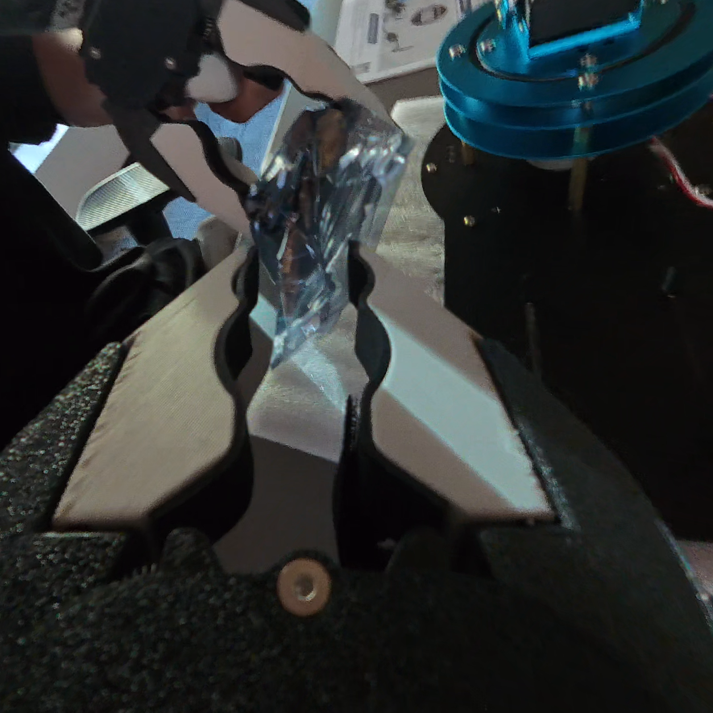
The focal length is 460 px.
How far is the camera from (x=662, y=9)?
0.190 m

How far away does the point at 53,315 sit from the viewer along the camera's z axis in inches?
13.35

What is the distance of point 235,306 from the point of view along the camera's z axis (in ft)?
0.330

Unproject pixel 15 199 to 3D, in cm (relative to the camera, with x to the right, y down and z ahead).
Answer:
(-26.8, -12.4, 31.9)

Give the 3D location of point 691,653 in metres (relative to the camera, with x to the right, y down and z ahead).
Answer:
(0.036, 0.031, 0.059)

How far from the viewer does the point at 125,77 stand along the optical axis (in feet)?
0.664

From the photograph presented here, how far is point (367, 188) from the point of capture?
0.145 meters

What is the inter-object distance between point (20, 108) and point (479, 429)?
17.02 inches

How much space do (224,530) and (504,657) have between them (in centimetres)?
4.5

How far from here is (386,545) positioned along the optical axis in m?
0.195

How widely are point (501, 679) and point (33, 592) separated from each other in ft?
0.173

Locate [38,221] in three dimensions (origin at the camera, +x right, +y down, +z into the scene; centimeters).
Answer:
(-26.9, -11.5, 34.8)

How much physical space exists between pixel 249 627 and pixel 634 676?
4.1 cm

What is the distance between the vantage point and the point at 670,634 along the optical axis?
0.196 ft

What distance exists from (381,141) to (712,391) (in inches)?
5.92

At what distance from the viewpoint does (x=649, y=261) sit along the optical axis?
0.215 metres

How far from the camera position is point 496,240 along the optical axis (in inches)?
9.57
